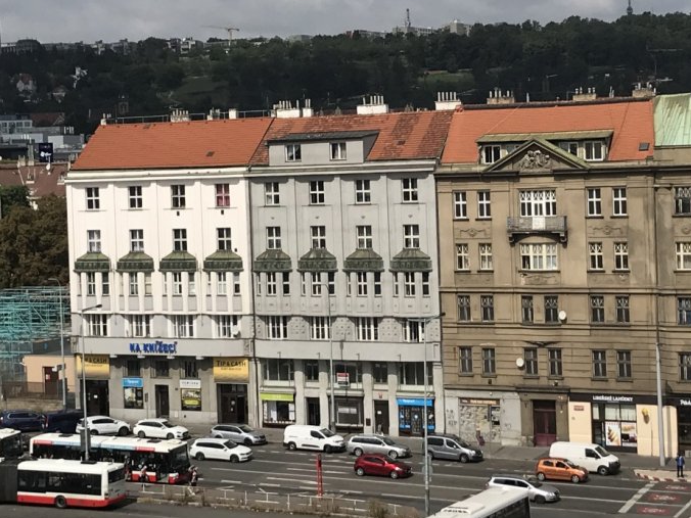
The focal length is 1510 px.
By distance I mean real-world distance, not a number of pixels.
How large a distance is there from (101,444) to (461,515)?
26032mm

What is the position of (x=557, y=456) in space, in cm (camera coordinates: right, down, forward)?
(1087, 1011, 7802)

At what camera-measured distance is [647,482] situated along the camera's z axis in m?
75.8

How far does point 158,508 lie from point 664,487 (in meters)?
24.6

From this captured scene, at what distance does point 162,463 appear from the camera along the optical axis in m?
76.7

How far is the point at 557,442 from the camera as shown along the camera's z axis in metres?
79.2

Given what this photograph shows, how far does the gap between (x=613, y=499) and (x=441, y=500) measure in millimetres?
8232

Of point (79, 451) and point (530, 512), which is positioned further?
point (79, 451)

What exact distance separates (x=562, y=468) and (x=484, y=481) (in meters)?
4.15

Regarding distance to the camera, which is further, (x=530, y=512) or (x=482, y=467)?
(x=482, y=467)

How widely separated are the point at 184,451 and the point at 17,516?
10010 mm

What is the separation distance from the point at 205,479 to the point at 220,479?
795mm

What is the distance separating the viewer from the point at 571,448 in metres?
78.0

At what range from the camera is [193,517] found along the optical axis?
225 feet

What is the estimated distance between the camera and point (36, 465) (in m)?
72.6

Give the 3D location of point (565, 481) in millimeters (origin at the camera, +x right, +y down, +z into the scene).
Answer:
(11025, 11155, 76235)

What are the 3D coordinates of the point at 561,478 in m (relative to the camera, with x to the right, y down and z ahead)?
(10.84, 11.02, 76.35)

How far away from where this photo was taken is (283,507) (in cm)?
6901

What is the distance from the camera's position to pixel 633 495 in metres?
72.9

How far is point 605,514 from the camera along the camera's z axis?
68.7 m
